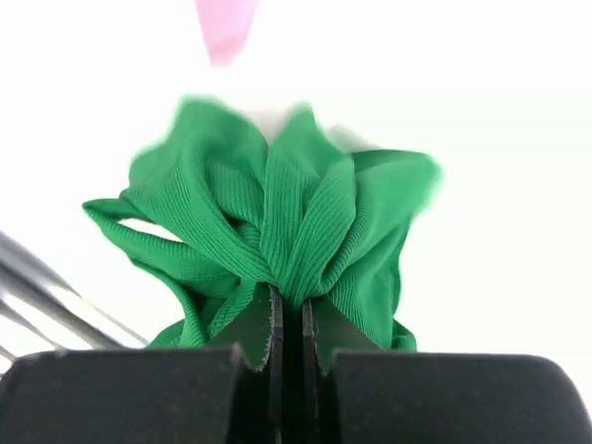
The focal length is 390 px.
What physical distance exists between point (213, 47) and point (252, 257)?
0.27 m

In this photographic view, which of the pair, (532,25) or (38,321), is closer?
(38,321)

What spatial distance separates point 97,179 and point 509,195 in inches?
14.34

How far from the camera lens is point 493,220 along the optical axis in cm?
35.1

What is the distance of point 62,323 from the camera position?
330 mm

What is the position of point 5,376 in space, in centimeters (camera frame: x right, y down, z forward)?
(-2.5, 1.4, 3.4)

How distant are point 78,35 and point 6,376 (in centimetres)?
37.6

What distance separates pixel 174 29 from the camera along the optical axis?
33.4 cm

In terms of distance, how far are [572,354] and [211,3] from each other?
1.489 ft

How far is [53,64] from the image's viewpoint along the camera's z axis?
328mm

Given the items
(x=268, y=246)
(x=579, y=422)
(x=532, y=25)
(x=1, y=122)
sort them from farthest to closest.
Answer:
(x=532, y=25) > (x=1, y=122) > (x=268, y=246) > (x=579, y=422)

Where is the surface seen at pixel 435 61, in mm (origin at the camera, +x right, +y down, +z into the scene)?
(124, -143, 348)

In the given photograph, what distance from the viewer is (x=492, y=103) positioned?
35.1cm

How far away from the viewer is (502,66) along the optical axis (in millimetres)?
351

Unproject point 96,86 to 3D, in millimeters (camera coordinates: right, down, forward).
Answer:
(-169, -115, 330)

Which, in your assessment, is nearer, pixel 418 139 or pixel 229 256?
pixel 229 256

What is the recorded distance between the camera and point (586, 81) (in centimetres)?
35.6

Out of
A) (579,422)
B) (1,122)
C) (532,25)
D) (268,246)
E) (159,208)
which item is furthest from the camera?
(532,25)

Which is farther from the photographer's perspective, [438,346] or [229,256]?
[438,346]

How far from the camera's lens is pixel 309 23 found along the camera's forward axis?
34.1 centimetres

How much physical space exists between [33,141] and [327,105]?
25.2 centimetres

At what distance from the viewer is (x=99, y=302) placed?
331mm

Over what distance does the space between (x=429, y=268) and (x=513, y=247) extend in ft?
0.27
